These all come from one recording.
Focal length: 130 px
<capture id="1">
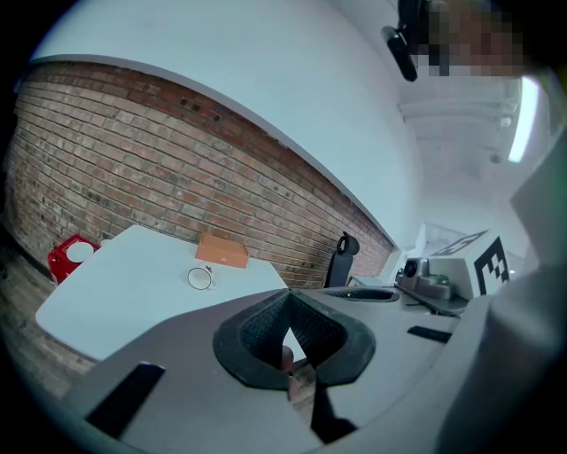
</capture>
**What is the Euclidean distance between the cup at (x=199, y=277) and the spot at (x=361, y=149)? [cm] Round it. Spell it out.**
One hundred fourteen centimetres

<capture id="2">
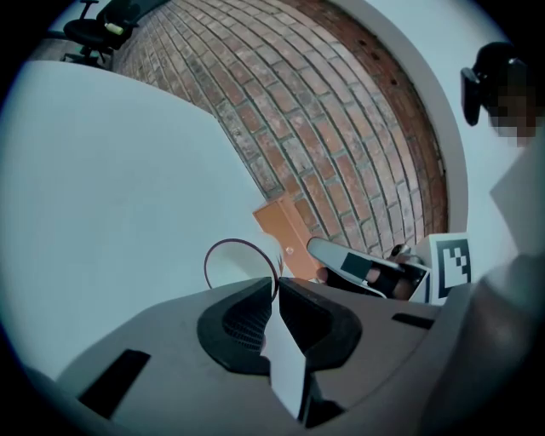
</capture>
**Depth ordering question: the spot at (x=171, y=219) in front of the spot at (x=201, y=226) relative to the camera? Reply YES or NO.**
YES

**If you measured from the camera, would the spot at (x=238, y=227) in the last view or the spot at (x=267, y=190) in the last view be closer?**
The spot at (x=238, y=227) in the last view

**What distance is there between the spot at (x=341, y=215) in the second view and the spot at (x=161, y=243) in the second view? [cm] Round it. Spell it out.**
Forty-four centimetres

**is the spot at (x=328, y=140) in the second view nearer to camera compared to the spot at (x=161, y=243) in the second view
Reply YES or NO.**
NO

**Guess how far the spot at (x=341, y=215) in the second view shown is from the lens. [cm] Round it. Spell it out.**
Thirty-nine centimetres

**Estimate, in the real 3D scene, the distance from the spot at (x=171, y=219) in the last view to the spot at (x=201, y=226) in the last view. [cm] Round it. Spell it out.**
Four centimetres

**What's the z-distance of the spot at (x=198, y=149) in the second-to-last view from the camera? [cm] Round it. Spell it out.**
Fifty centimetres

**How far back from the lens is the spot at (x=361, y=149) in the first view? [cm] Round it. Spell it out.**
Seventy-nine centimetres

